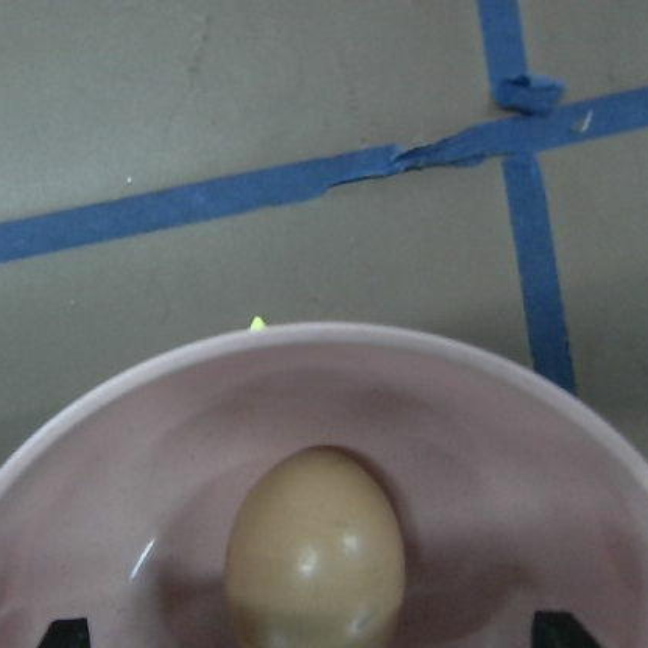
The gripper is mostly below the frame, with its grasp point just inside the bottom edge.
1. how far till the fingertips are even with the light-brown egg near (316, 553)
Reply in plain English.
About 0.6 cm.
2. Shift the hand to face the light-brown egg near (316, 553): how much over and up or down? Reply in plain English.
0.3 cm right and 1.7 cm up to line up with the light-brown egg near (316, 553).
